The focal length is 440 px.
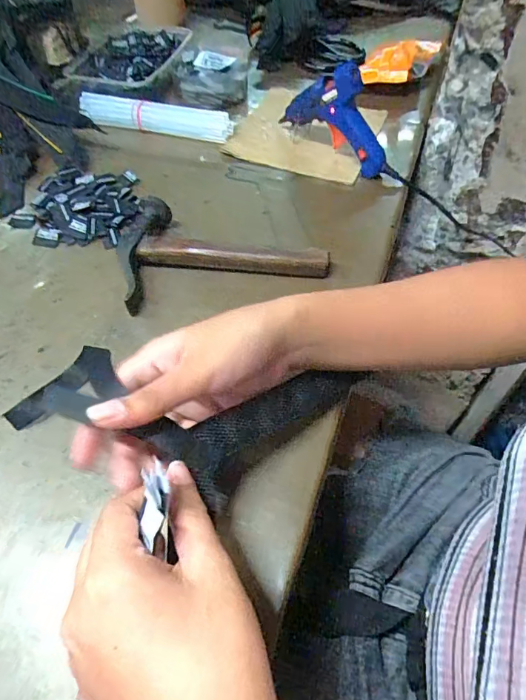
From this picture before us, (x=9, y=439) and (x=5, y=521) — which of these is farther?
(x=9, y=439)

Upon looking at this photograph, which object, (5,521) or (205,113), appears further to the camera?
(205,113)

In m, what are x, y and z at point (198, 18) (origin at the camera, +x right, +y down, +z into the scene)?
(-0.109, -0.559, 0.745)

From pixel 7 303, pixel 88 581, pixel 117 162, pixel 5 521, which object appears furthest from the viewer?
pixel 117 162

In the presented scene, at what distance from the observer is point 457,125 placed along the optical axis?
0.497m

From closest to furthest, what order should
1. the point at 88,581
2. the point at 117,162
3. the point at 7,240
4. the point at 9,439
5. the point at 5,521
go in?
the point at 88,581
the point at 5,521
the point at 9,439
the point at 7,240
the point at 117,162

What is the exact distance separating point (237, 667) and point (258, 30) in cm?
79.0

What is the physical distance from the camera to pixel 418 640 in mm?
340

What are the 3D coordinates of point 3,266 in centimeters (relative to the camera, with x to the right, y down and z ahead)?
(-24.7, -7.9, 42.0)

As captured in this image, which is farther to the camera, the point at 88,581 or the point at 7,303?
the point at 7,303

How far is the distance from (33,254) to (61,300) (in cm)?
7.4

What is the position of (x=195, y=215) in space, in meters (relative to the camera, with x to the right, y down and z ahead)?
(-0.069, -0.137, 0.450)

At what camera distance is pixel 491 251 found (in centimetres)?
54.9

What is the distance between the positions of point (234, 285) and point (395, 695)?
1.137 ft

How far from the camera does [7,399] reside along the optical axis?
329 millimetres

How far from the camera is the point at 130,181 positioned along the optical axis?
1.581 ft

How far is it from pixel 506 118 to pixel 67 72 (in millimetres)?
524

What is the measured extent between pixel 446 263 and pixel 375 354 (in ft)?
1.149

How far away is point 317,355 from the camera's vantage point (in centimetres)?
28.4

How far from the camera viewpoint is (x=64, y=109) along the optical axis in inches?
20.68

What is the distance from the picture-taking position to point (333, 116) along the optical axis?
0.466 meters

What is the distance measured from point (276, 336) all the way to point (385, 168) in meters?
0.300

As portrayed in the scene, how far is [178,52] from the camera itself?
611mm
